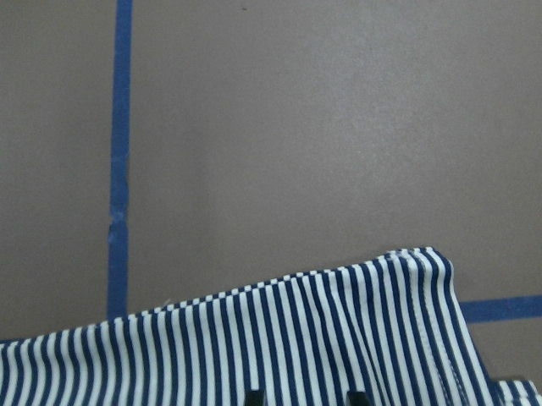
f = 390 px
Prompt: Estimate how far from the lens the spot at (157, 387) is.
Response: 174mm

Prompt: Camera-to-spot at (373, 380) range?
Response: 170mm

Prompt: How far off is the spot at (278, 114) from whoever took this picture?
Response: 216mm

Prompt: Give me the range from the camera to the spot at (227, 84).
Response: 223mm

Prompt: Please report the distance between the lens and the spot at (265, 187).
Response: 204mm

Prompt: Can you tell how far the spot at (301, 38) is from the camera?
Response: 231mm

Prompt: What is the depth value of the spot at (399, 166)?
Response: 205mm

